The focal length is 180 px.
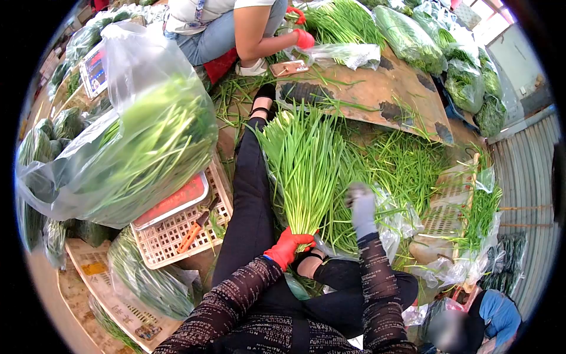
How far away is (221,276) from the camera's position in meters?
0.40

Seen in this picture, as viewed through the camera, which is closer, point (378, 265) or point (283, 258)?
point (378, 265)

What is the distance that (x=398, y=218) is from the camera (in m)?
0.64

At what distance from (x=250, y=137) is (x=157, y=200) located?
1.175 feet

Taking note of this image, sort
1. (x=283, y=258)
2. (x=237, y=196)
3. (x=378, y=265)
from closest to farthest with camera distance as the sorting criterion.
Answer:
(x=378, y=265)
(x=283, y=258)
(x=237, y=196)

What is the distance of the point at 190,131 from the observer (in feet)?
0.94

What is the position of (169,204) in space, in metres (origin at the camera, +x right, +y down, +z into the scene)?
(-0.316, 0.060, 0.400)

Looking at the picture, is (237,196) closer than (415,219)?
Yes

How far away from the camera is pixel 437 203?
27.61 inches

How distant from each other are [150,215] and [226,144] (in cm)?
42.2

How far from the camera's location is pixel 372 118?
695mm

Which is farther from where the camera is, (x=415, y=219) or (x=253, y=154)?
(x=415, y=219)

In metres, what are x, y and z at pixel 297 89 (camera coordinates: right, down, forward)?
(0.038, -0.394, 0.702)

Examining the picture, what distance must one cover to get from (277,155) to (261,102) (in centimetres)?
24.3

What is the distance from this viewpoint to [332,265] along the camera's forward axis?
53.5 cm

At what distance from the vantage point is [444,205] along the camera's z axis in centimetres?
64.0

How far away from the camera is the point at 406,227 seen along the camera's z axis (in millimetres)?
711

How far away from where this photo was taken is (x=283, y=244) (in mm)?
438

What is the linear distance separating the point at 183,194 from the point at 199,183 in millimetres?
53

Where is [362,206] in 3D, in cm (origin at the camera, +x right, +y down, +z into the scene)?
(17.4, 5.9, 40.3)

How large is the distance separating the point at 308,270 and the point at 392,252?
33.7cm

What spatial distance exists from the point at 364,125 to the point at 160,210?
36.10 inches

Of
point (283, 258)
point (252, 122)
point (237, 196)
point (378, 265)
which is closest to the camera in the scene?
point (378, 265)
